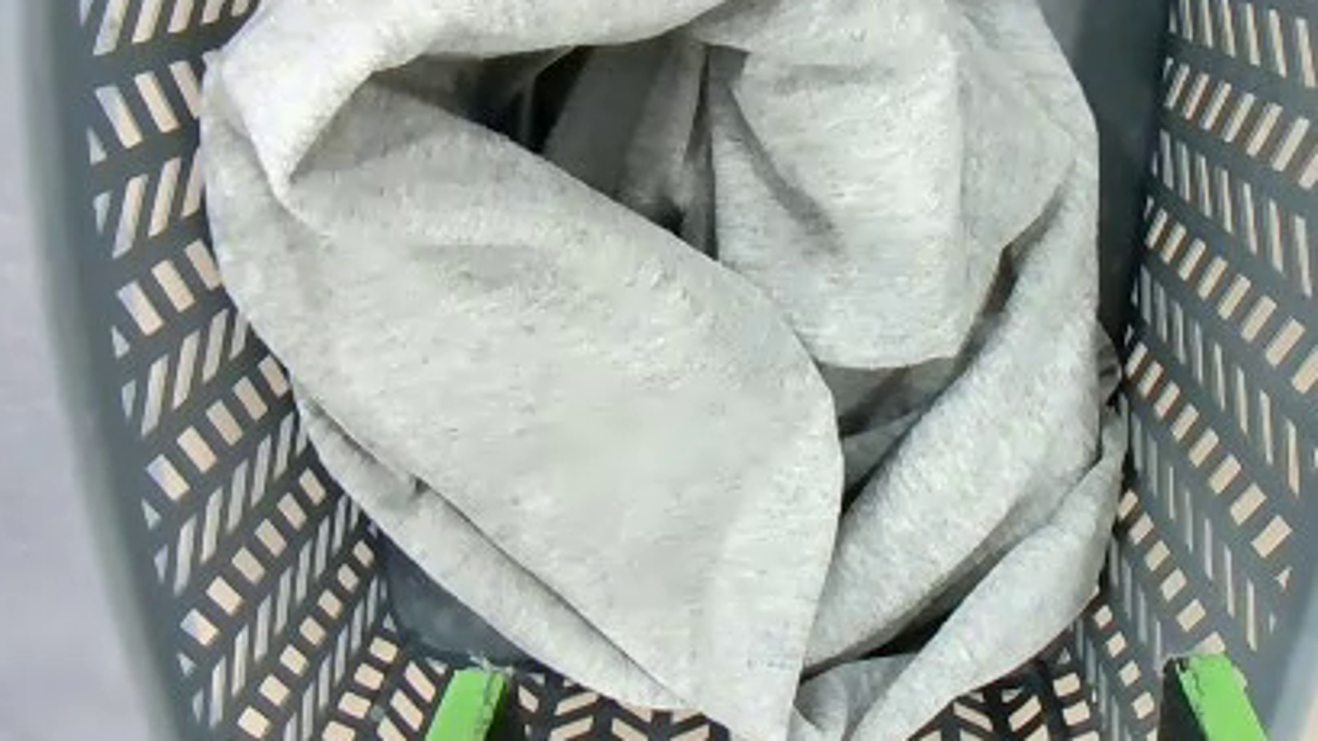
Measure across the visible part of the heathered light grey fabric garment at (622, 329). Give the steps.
Actual span ≈ 18.4 cm
Endpoints: (339, 480), (1076, 89)
Span in the image = √((1076 - 339)² + (480 - 89)²) = 834 px
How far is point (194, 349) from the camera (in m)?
0.206
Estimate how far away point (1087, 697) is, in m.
0.307
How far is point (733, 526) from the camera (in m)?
0.244
